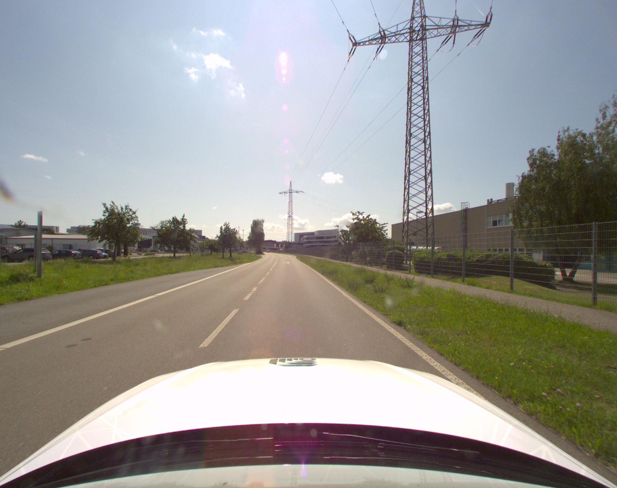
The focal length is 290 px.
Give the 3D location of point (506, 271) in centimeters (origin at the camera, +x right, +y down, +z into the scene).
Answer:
(1056, 148, 1621)

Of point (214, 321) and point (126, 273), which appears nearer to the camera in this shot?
point (214, 321)

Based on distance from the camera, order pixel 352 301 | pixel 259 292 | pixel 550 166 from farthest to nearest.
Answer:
1. pixel 550 166
2. pixel 259 292
3. pixel 352 301

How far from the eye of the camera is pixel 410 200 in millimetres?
33923

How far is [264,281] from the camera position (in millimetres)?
14370

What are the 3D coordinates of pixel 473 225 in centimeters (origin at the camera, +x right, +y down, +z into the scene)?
(3049, -333, 5579)

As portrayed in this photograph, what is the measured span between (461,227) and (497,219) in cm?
720

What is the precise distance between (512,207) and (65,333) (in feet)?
84.6

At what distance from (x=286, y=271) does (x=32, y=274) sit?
46.5 ft

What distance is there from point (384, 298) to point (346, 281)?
4.61m

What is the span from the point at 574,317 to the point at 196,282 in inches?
536

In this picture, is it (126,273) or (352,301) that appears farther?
(126,273)

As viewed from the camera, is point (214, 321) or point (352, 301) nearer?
point (214, 321)

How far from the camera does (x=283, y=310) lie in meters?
7.24

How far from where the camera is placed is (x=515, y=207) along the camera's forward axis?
69.2 feet

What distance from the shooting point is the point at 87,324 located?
5839 millimetres

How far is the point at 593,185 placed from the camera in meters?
16.5

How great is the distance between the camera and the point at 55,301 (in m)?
8.59

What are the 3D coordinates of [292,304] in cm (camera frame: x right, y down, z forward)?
(-51, 170, 815)

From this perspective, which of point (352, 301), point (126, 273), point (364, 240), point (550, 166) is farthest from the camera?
point (364, 240)

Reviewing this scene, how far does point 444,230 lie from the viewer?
64.3 meters

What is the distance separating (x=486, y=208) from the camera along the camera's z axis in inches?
2078

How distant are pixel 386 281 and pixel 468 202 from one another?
2100 inches
